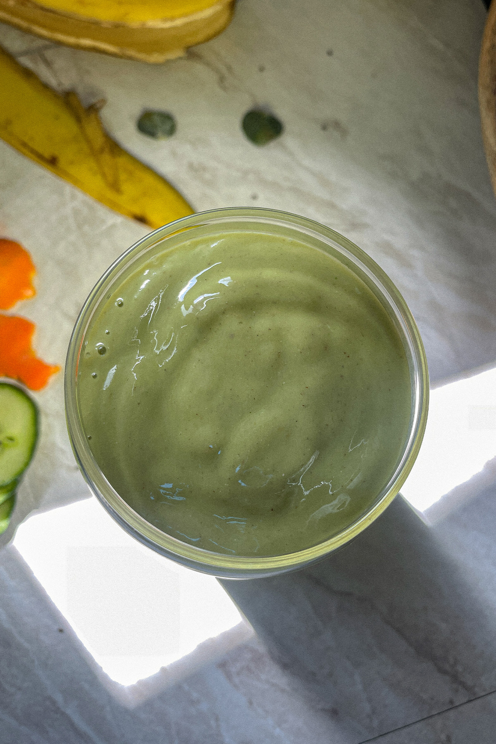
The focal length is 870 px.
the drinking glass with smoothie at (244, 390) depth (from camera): 197 millimeters
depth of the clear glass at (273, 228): 211 millimeters
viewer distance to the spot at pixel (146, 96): 244 millimeters
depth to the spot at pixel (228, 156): 241 millimeters
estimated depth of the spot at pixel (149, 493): 200 millimeters
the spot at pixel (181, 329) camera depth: 198 millimeters
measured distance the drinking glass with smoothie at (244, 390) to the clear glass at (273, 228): 42 millimeters
